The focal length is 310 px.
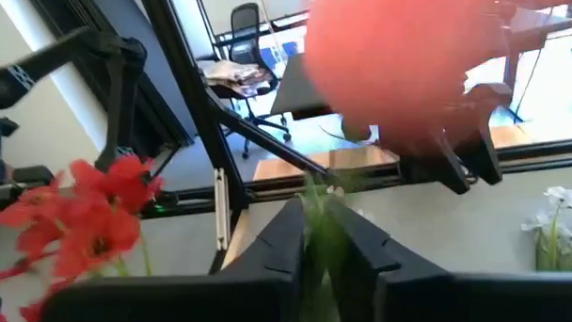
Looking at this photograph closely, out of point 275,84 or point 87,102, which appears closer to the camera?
point 275,84

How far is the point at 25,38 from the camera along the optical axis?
2.380 meters

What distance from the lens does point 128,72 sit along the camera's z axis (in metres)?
0.649

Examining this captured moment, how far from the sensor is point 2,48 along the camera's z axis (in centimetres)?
239.1

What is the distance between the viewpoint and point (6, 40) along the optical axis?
93.22 inches

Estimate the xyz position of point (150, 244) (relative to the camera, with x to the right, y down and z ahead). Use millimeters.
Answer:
(-280, 173, 634)

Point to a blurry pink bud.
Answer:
(396,59)

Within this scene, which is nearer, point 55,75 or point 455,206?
point 455,206

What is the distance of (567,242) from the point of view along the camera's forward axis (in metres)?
0.396

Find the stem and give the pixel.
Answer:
(314, 236)

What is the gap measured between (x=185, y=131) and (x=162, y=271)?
2649mm

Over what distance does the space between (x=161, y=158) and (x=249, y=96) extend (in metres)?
1.201

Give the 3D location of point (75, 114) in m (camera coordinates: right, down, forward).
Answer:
(-1.793, -0.398, 2.597)

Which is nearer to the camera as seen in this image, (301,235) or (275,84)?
(301,235)

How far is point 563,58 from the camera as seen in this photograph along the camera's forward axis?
266.8cm

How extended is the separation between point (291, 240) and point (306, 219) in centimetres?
1.6

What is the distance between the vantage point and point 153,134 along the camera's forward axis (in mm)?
3124

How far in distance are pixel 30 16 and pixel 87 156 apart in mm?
1195

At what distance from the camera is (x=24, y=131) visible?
8.705 ft
